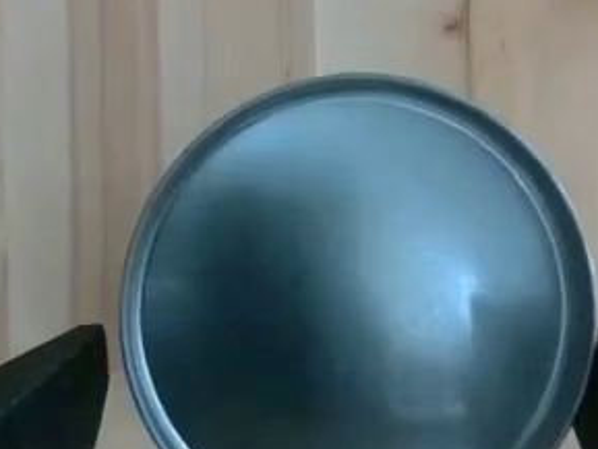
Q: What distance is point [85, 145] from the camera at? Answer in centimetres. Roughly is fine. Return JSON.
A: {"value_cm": 19}
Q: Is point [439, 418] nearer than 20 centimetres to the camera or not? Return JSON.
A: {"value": true}
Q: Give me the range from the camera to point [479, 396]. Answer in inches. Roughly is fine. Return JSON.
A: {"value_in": 4}
